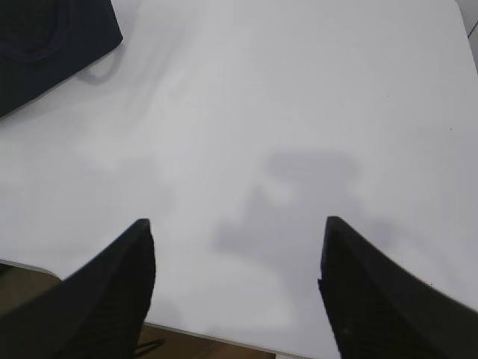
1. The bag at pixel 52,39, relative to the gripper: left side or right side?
left
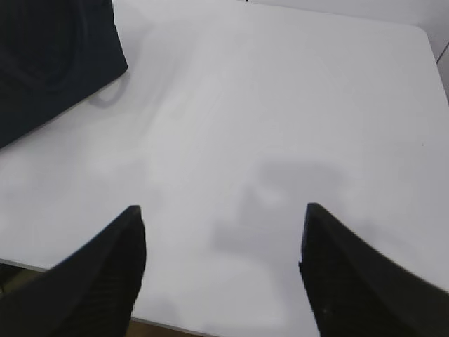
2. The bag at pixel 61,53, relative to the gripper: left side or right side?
left
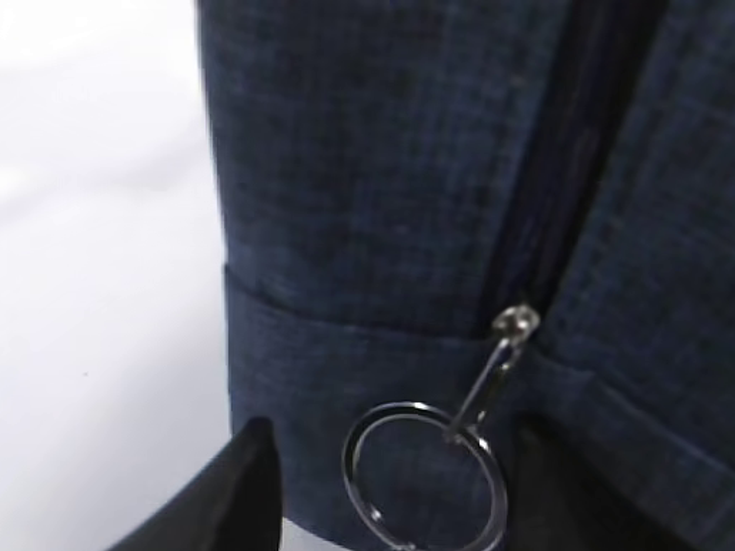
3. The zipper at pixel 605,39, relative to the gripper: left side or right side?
right
